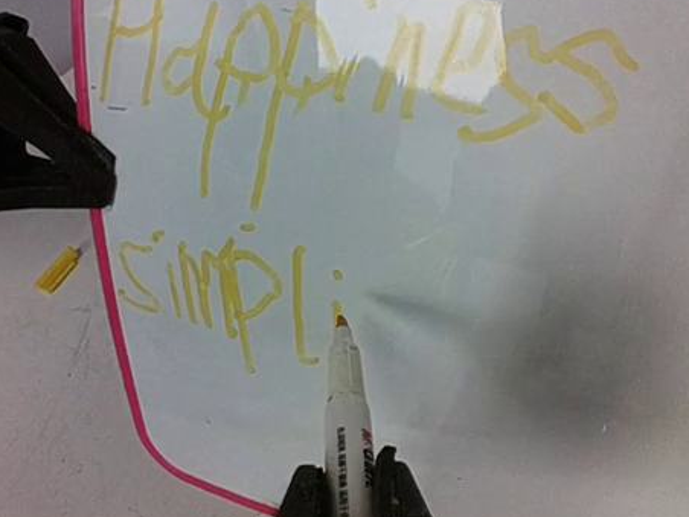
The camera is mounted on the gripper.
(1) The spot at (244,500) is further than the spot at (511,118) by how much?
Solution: 0.101 m.
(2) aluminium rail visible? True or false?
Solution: False.
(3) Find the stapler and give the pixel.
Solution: I can't tell, because I don't see any stapler.
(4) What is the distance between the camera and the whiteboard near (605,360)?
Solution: 0.139 m.
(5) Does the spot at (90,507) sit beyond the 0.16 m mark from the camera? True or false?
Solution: True.
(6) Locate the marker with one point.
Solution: (342,412)
